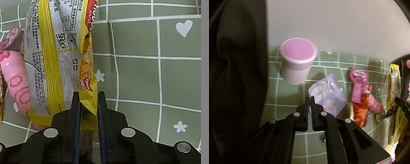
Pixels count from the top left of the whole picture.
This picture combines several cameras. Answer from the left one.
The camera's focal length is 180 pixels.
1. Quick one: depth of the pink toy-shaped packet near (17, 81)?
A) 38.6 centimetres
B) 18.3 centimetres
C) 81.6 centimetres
B
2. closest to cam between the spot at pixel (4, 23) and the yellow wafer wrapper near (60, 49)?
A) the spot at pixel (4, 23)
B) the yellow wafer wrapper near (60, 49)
B
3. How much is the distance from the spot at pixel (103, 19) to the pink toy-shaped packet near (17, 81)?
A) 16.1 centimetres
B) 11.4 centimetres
B
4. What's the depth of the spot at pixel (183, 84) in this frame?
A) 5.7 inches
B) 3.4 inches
A
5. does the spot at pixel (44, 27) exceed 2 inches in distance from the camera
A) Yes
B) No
A
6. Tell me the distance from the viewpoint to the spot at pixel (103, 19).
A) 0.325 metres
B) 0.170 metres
B
